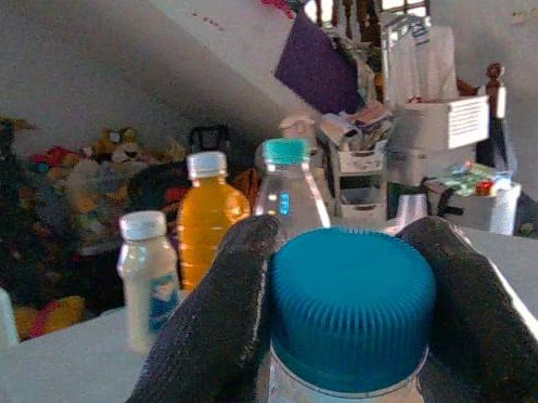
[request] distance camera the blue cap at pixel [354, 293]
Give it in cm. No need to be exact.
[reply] 7
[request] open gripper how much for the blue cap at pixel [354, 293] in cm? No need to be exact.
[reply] 3
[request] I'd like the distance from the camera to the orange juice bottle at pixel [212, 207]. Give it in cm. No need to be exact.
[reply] 37
